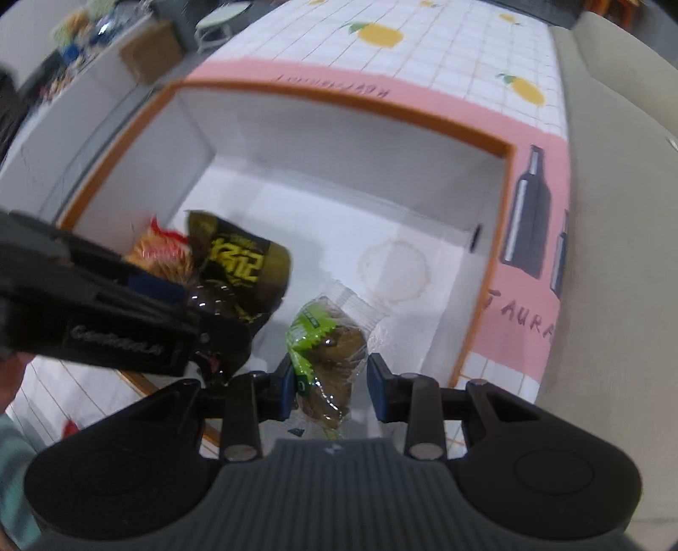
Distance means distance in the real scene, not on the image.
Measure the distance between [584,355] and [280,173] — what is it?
345mm

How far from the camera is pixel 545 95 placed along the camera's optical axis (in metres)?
0.32

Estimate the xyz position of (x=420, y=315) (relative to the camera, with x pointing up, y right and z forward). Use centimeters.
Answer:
(-2.3, 6.7, 24.3)

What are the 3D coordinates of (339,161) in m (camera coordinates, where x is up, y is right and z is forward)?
(0.104, 0.004, 0.252)

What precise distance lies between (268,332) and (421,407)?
0.19 meters

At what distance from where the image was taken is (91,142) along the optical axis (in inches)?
41.50

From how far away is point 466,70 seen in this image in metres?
0.34

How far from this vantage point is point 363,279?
258 mm

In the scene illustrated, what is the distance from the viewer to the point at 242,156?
307mm

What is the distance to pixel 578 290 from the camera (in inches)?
9.55

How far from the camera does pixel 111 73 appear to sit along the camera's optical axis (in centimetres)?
98.2

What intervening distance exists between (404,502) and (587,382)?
0.927 ft

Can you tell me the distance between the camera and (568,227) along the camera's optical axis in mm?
264

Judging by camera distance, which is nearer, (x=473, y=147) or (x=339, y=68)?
(x=473, y=147)

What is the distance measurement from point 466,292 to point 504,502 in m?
0.15

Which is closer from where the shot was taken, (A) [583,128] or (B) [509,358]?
(B) [509,358]

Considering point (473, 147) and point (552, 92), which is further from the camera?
point (552, 92)
